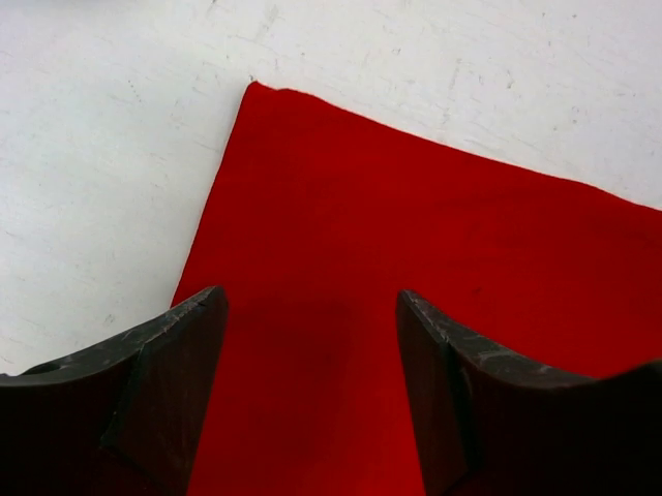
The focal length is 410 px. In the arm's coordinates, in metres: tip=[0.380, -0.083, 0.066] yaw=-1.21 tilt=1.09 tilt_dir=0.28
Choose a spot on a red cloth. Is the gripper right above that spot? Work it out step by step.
Red cloth: pixel (336, 211)
Going straight down, the gripper lands at: (296, 306)
Error right in the image: about 0.019 m
Error up in the image: about 0.048 m
Image right, in the arm's axes = (cos(yaw), sin(yaw)) = (cos(-1.21), sin(-1.21)) = (0.353, -0.936)
Image up, in the arm's axes = (-sin(yaw), cos(yaw)) = (0.936, 0.353)
Move = error right * image right + error up * image up = 0.019 * (0.353, -0.936) + 0.048 * (0.936, 0.353) = (0.052, -0.001) m
Goal = tip + move = (0.380, -0.083) + (0.052, -0.001) = (0.432, -0.084) m
Length of the move = sqrt(0.052^2 + (-0.001)^2) = 0.052 m
Lined up (within 0.02 m)? 0.052 >= 0.02, so no
